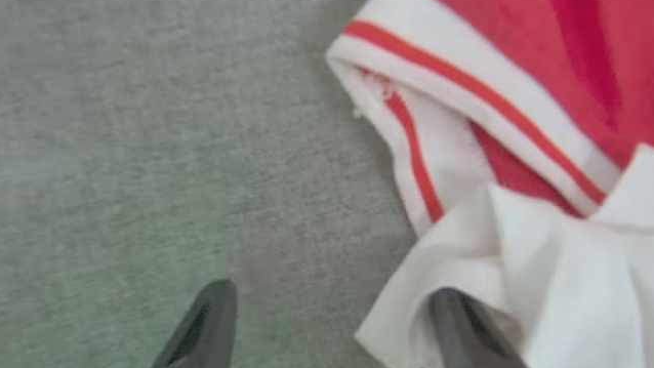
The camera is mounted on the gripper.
(1) The point at (41, 83) is how far from the camera? Use cm. Use a full sentence.
Solution: From the lens, the point at (41, 83) is about 12.0 centimeters away.
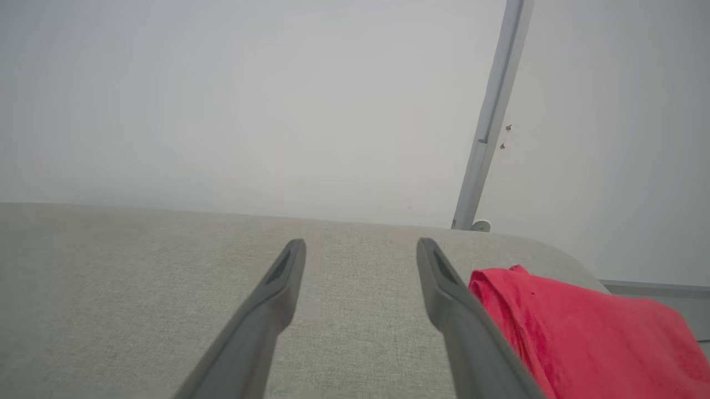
(2) The garment seen at (582, 327) is how far from the camera? Use cm. Use a full sentence.
Solution: From the lens, the garment seen at (582, 327) is about 20.5 centimeters away.
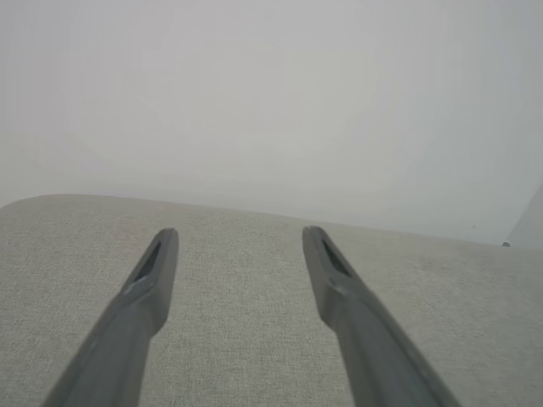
(3) The point at (385, 140) is how far from the camera? Use cm. Use a full sentence.
Solution: From the lens, the point at (385, 140) is about 56.7 centimeters away.
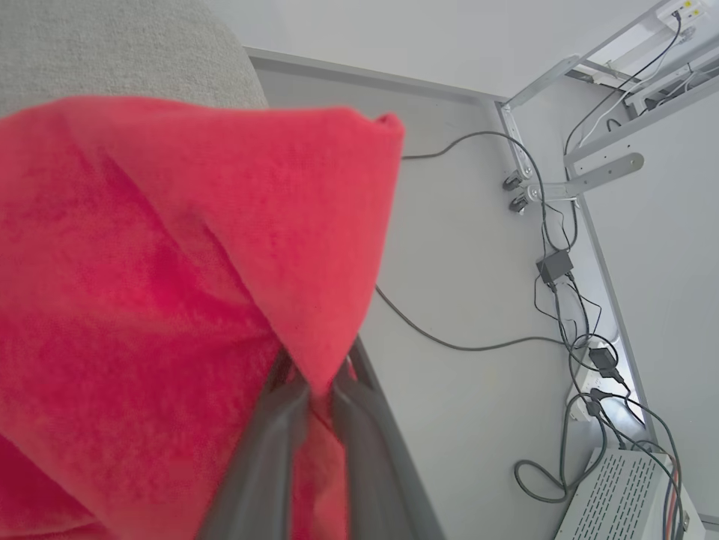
(4) The white perforated box seen at (619, 495) is how far from the camera? Use cm. Use a full sentence.
Solution: From the lens, the white perforated box seen at (619, 495) is about 84.2 centimeters away.
